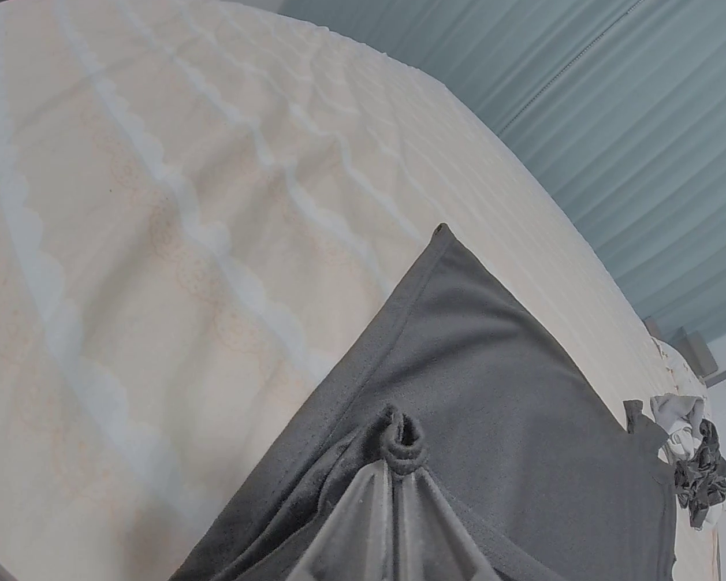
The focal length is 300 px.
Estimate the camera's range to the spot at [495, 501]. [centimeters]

Estimated at 12.8 centimeters.

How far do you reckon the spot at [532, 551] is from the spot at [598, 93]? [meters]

It comes to 1.695 meters.

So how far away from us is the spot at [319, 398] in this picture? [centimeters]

12.2 centimeters, roughly.

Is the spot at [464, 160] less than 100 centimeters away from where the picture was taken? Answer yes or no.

Yes

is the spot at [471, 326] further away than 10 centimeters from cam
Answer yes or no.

Yes

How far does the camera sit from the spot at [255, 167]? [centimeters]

Roughly 18.5 centimeters from the viewpoint.

